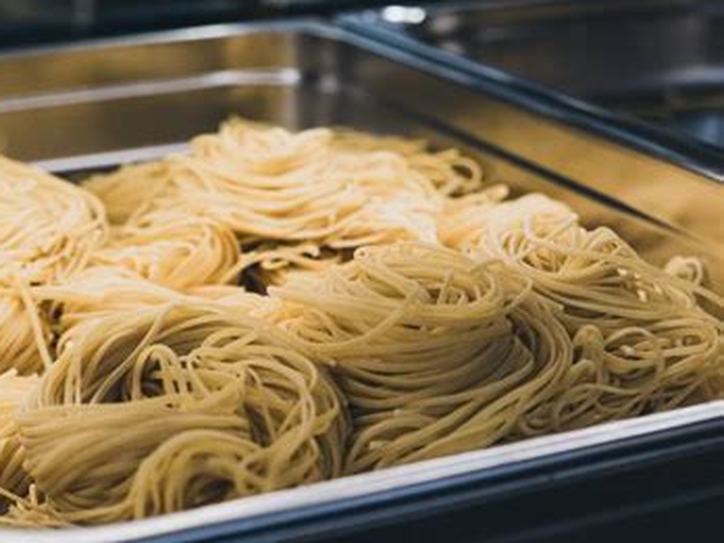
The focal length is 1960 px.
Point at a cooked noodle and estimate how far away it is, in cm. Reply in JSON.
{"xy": [179, 417], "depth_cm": 67.4}
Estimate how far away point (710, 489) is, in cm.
66.1
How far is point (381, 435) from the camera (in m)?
0.70
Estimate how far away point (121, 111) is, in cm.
109.3
